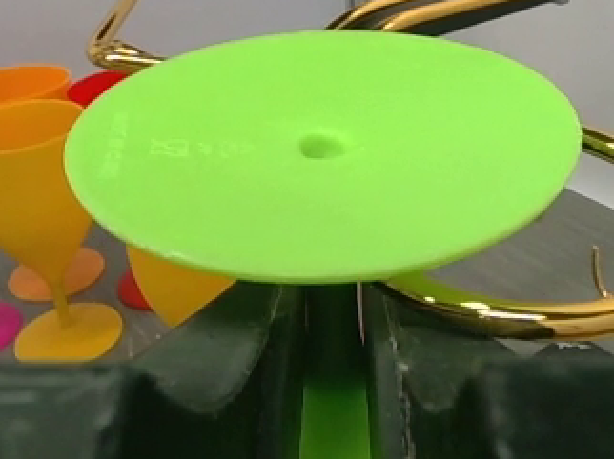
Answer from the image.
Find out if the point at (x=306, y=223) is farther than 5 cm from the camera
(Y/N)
Y
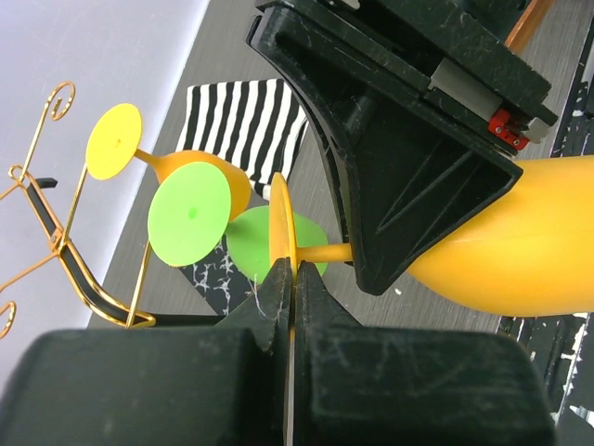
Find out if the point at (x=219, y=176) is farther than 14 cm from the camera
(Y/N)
Y
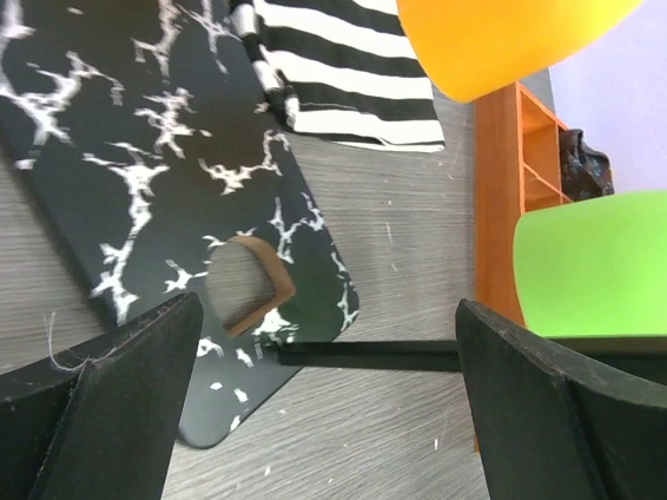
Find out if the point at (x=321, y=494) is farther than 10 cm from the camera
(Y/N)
Y
